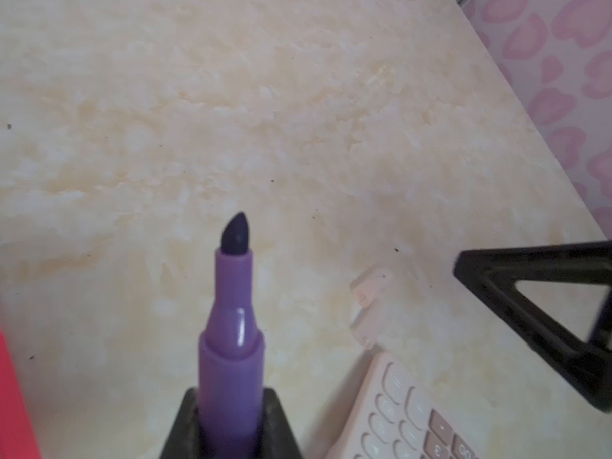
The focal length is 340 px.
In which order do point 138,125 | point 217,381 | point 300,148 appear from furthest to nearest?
point 300,148 → point 138,125 → point 217,381

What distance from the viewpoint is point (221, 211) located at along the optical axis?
255 mm

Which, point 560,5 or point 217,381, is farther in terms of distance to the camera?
point 560,5

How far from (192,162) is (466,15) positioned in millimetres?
665

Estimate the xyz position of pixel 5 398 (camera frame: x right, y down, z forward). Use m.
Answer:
(-0.147, 0.079, 0.141)

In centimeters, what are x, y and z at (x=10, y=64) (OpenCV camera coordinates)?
(-21.5, -11.4, 20.3)

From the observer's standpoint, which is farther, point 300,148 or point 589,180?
point 589,180

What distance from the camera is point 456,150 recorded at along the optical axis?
18.17 inches

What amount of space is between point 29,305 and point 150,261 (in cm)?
7.4

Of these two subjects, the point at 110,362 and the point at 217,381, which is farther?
the point at 110,362

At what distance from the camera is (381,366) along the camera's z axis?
0.874 feet

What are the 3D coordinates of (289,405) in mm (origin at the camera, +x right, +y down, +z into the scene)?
(-14, 109, 232)

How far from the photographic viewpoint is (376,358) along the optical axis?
0.889 feet

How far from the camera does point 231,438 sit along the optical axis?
7.5cm

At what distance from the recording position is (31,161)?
0.19 meters

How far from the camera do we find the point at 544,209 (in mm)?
509

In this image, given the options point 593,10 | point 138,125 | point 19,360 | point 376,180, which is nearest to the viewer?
point 19,360

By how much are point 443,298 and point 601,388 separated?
0.618 ft

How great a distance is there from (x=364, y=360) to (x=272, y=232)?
0.11m

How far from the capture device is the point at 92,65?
238 mm

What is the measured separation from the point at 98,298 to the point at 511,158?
1.733 ft

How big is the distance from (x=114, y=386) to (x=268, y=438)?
15.0cm

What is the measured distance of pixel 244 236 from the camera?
0.263 ft
